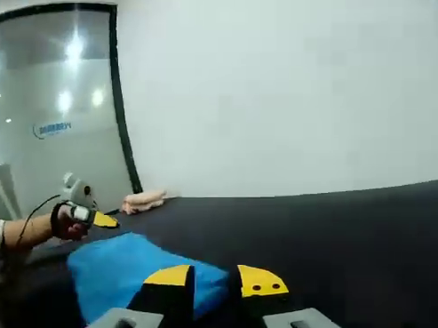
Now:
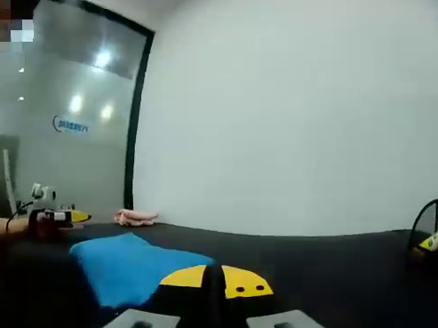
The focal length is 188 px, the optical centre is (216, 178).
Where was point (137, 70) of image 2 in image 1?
[108, 47]
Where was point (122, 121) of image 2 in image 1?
[106, 102]
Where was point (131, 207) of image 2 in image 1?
[139, 188]
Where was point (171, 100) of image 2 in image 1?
[149, 63]
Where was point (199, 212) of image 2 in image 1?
[209, 180]
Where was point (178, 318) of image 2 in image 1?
on the gripper
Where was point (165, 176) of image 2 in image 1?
[164, 147]
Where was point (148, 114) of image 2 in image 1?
[131, 85]
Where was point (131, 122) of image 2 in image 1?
[116, 100]
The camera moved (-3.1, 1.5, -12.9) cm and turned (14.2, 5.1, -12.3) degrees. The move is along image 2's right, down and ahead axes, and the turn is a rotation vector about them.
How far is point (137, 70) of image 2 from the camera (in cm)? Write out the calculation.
Match in image 1: (108, 47)
Lens distortion: too large to triangulate
Depth ~ 121.1 cm
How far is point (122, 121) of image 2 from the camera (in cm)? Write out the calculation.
Match in image 1: (106, 102)
Lens distortion: too large to triangulate
Depth ~ 113.9 cm
